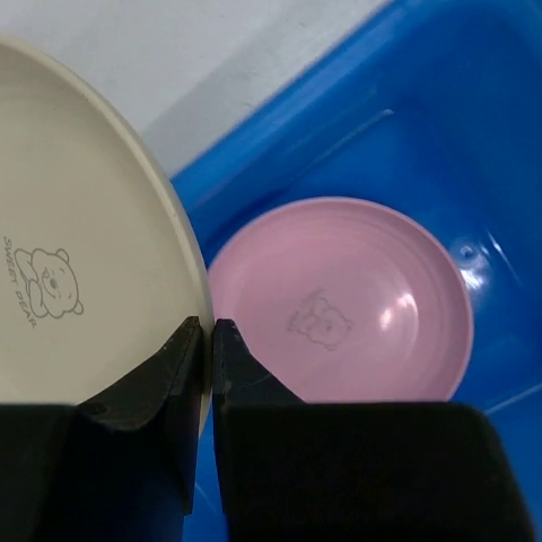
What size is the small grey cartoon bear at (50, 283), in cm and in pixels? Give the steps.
True size ≈ 2.7 cm
Endpoints: (39, 248), (61, 316)
Apparent size = √((61 − 39)² + (316 − 248)²) = 71 px
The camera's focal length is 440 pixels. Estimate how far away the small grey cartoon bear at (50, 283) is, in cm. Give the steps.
Depth = focal length × true size ÷ apparent size = 440 × 2.7 ÷ 71 = 16.7 cm
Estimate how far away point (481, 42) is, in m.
0.206
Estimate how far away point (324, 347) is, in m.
0.331
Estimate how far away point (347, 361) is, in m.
0.331
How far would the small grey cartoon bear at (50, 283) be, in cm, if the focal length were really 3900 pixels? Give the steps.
Depth = focal length × true size ÷ apparent size = 3900 × 2.7 ÷ 71 = 148.3 cm
